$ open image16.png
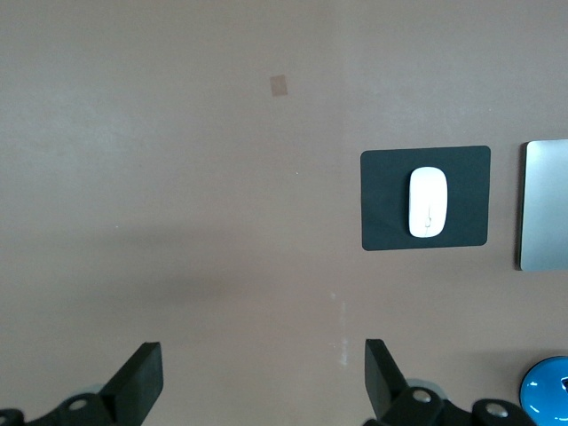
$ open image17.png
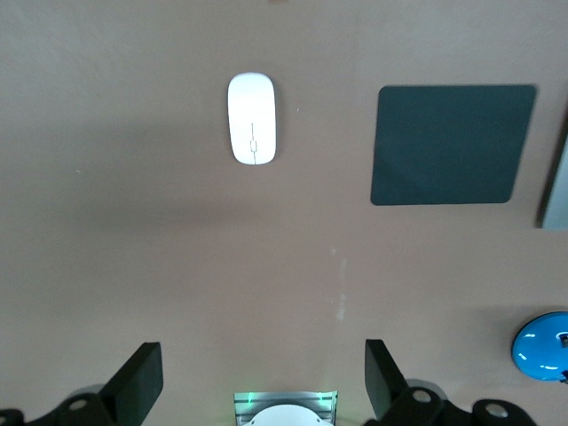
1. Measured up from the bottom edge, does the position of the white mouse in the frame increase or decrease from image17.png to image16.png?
Decrease
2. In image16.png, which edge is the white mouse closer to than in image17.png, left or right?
Right
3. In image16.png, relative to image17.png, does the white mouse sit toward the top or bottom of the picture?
Bottom
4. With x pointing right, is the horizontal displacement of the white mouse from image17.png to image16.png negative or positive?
Positive
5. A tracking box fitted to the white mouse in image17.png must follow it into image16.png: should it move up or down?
Down
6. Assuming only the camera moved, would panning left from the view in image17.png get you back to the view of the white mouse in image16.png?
Yes
